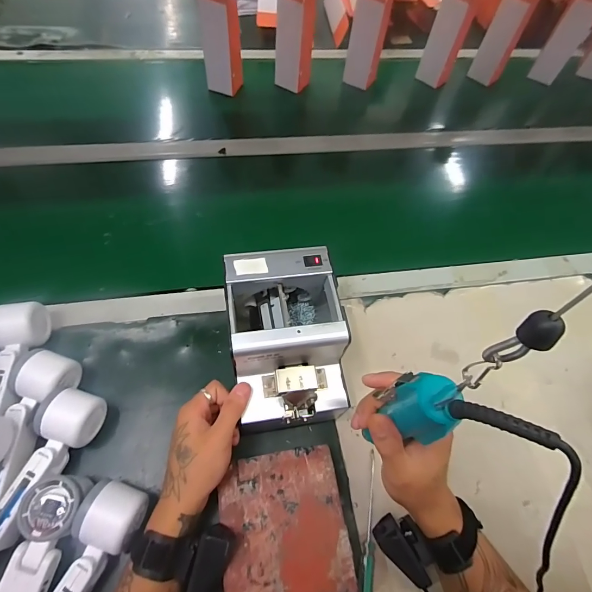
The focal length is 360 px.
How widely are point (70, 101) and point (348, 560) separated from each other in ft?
3.46

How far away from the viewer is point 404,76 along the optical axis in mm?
1057

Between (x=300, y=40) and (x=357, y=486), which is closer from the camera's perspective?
(x=357, y=486)

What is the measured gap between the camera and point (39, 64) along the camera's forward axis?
2.647 feet

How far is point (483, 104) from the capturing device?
1.00 metres

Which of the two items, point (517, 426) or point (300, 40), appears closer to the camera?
point (517, 426)

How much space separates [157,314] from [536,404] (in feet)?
1.84

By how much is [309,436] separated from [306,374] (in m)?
0.12

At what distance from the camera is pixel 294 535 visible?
1.246 feet

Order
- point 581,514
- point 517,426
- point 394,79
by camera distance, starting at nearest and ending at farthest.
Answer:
point 517,426
point 581,514
point 394,79

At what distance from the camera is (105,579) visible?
37.6cm

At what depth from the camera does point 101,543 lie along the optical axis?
0.36 m

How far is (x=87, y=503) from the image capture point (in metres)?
0.36

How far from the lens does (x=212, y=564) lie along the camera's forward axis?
0.34 metres

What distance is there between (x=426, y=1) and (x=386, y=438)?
1.15 m

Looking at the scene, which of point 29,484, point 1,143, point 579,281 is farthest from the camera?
point 1,143

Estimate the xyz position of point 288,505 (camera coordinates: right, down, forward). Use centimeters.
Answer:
(-0.9, 22.6, 39.2)

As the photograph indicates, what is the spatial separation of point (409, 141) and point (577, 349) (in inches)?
20.23

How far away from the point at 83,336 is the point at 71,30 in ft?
2.85

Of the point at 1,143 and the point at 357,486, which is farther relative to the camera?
the point at 1,143

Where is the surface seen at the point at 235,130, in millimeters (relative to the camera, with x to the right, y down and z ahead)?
(-145, -397, 871)

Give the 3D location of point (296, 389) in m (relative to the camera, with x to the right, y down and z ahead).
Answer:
(0.001, 0.102, 0.396)

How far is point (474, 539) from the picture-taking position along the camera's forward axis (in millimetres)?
347
